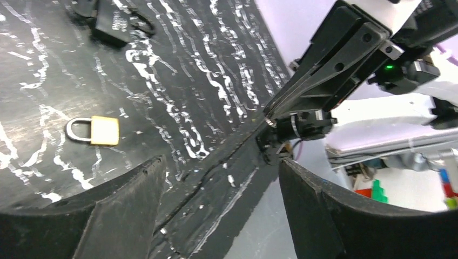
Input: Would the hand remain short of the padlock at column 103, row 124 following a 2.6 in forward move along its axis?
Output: Yes.
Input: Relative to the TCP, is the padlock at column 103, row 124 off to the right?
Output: No.
